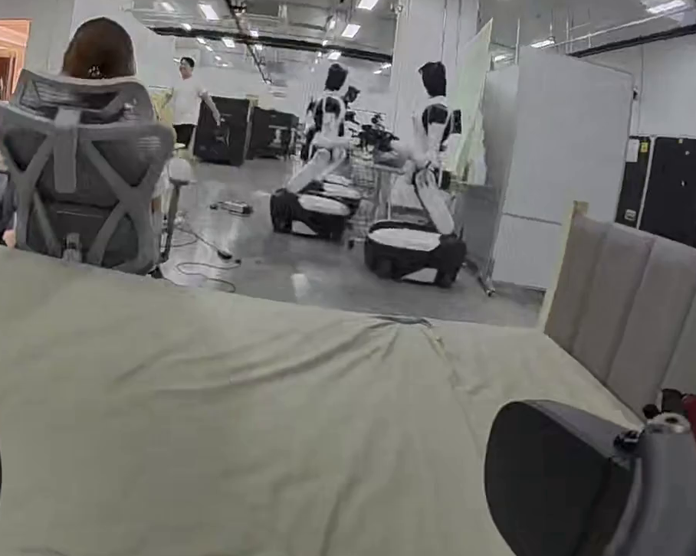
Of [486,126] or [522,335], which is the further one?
[486,126]

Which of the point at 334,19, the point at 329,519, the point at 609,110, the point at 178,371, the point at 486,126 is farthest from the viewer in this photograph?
the point at 334,19

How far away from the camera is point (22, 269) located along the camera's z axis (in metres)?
0.886

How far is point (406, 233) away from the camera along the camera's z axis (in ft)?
10.144

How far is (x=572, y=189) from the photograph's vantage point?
9.827 feet

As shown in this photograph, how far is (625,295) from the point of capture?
89.7 cm

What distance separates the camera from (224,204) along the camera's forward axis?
4363 mm

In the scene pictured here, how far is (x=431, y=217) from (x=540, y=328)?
1.945 meters

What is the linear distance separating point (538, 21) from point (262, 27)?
5.717 metres

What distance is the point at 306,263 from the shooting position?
309.8 centimetres

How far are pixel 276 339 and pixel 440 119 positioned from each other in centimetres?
231.5

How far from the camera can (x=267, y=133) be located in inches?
305.67

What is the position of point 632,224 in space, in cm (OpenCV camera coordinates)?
(300.0, -39.4, 401.4)

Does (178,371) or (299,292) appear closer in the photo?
(178,371)

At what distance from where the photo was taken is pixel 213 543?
1.372ft

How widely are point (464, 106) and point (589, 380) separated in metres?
3.044

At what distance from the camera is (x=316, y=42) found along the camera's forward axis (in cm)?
747.1

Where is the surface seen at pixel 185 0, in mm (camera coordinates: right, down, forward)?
(-2975, -5345, 6803)

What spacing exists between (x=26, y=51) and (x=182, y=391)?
749.0cm

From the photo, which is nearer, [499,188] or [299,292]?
[299,292]

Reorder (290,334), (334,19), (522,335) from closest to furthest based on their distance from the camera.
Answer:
(290,334)
(522,335)
(334,19)

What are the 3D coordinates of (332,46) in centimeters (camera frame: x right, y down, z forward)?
(-15.5, -429.8, 740.3)

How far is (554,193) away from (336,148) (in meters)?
1.835
